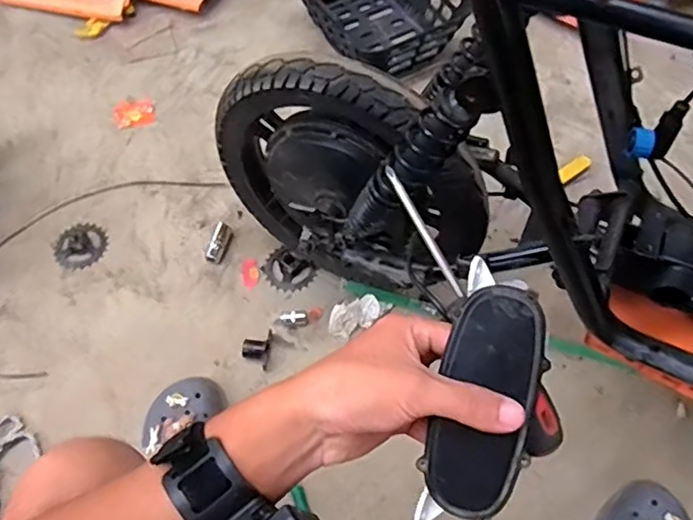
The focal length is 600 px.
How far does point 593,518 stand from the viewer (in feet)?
2.620

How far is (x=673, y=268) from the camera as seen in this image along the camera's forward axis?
0.628m

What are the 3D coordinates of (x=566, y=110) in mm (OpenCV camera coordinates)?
(436, -297, 1186)

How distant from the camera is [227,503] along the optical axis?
1.038ft

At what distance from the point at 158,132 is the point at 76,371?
1.525ft

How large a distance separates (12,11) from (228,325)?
0.903m

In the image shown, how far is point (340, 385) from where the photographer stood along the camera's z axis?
1.045 feet

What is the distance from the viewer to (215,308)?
947mm

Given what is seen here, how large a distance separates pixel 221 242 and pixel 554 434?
0.732 metres

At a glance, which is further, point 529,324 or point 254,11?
point 254,11

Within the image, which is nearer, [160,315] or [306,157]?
[306,157]

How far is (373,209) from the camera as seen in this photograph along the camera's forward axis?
64.9 centimetres

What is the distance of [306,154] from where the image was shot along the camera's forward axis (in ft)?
2.503

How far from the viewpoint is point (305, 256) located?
0.982 metres

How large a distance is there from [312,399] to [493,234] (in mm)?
768

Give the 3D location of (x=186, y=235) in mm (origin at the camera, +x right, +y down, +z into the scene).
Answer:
(-272, -42, 1014)

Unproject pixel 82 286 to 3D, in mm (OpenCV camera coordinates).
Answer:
(-429, 42, 970)

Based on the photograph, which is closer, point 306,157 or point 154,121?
point 306,157

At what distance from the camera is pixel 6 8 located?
1.285 m

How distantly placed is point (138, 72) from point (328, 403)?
107.2 centimetres

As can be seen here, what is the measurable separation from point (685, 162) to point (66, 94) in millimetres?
1199

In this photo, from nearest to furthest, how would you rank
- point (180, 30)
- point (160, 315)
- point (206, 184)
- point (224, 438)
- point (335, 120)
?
point (224, 438)
point (335, 120)
point (160, 315)
point (206, 184)
point (180, 30)

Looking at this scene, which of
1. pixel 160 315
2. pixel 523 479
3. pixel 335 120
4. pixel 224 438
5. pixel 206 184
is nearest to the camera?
pixel 224 438
